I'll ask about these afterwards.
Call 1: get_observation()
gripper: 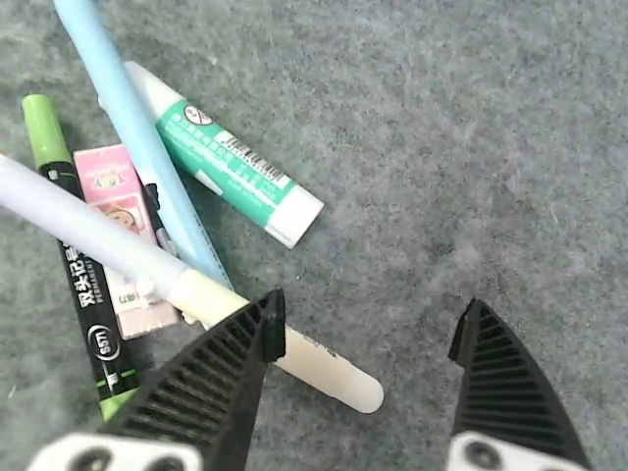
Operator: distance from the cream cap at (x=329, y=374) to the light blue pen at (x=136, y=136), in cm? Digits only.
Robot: 9.5
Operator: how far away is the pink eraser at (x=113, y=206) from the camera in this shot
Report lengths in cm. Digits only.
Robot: 13.4
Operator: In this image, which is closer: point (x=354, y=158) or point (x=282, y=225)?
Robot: point (x=282, y=225)
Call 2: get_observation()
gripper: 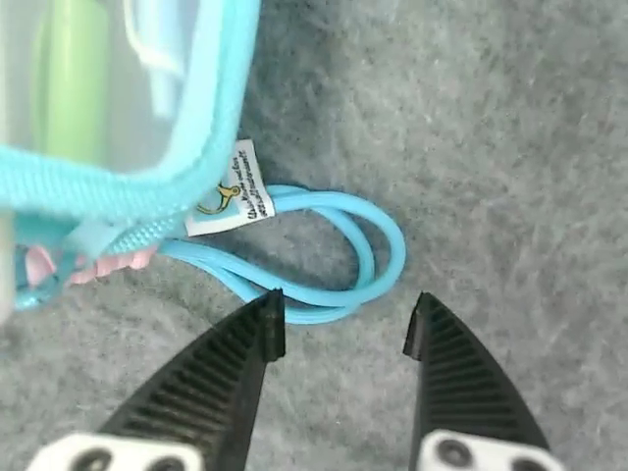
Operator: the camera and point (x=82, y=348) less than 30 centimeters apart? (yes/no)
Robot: yes
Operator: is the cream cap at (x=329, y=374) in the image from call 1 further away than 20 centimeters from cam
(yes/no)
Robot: no
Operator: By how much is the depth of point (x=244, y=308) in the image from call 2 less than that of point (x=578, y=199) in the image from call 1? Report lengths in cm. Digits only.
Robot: 6.9
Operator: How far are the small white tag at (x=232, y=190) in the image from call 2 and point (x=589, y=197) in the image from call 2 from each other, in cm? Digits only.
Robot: 13.4
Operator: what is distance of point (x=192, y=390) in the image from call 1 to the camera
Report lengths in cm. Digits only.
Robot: 8.7
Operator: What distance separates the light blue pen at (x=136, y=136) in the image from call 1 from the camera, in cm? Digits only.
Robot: 13.9
